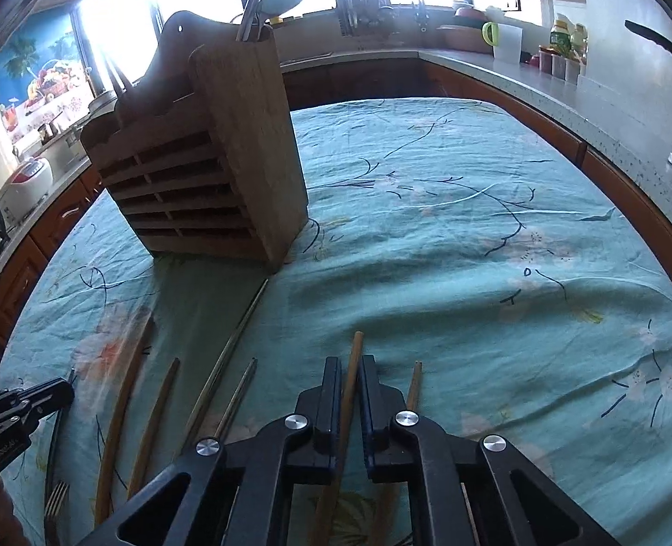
[request] For the spot at (183,103) and the spot at (346,278), which is farther from the camera?
[reply] the spot at (346,278)
[request] Please report the distance between the lens and the spot at (295,382).
[reply] about 0.125 m
[request] Compare the depth of the spot at (339,144) and the spot at (513,327); which is closer to the camera?
[reply] the spot at (513,327)
[request] what depth is the spot at (579,294) at
[reply] about 0.121 m
